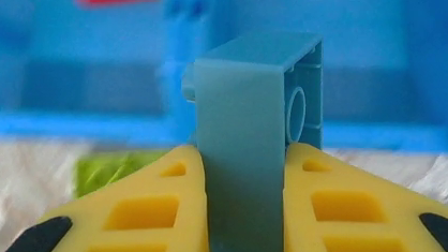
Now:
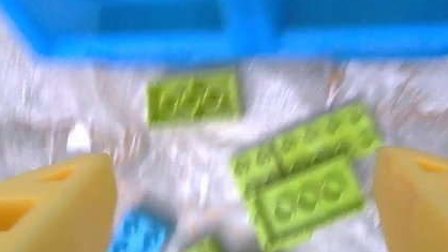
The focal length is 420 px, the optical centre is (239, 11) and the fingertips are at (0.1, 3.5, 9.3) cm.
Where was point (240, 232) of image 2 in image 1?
out of view
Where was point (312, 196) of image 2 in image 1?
out of view
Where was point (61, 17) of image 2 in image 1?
out of view
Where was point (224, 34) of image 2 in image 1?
[163, 122]
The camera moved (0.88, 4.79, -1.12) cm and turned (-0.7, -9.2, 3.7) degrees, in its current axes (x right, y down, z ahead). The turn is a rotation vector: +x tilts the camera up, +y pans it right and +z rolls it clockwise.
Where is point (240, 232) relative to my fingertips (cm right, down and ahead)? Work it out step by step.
Match in image 1: out of view, so can't triangulate
Depth ~ 27.7 cm
Right of the camera = (x - centre x) * depth / focal length = (240 - 239) * 27.7 / 420 = 0.1 cm
Down from the camera = (y - centre y) * depth / focal length = (232 - 11) * 27.7 / 420 = 14.6 cm
From the fingertips = (right, down, depth) - fingertips = (0.1, 14.6, 27.7) - (0.1, 3.5, 9.3) = (0.0, 11.1, 18.4) cm
Between the fingers? no
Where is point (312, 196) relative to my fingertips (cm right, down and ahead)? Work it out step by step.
Match in image 1: out of view, so can't triangulate
Depth ~ 25.7 cm
Right of the camera = (x - centre x) * depth / focal length = (312 - 239) * 25.7 / 420 = 4.5 cm
Down from the camera = (y - centre y) * depth / focal length = (196 - 11) * 25.7 / 420 = 11.3 cm
From the fingertips = (right, down, depth) - fingertips = (4.5, 11.3, 25.7) - (0.1, 3.5, 9.3) = (4.4, 7.8, 16.4) cm
Between the fingers? no
